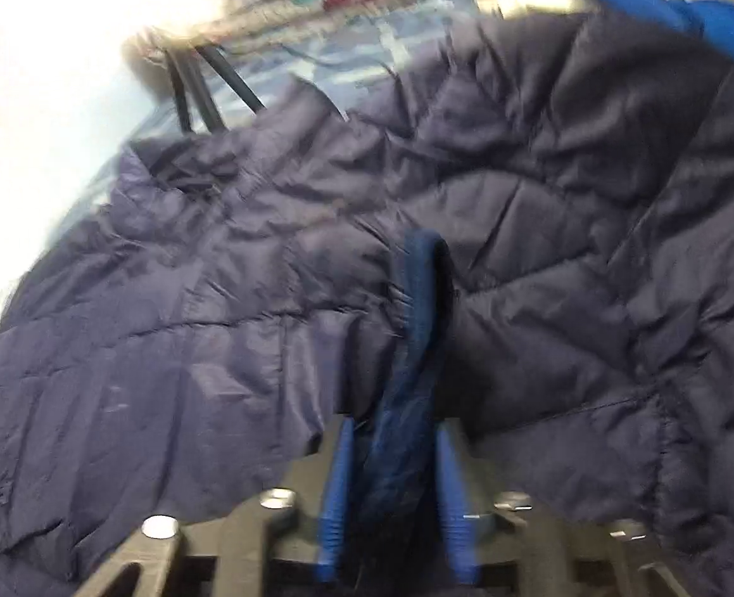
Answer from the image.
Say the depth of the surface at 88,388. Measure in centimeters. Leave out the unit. 19
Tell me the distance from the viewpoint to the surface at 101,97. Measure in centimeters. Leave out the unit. 65
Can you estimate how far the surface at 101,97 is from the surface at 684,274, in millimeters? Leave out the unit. 1020
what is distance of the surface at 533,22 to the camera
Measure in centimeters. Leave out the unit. 17
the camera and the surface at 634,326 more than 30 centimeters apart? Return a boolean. false
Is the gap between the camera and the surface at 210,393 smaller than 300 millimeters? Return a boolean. true
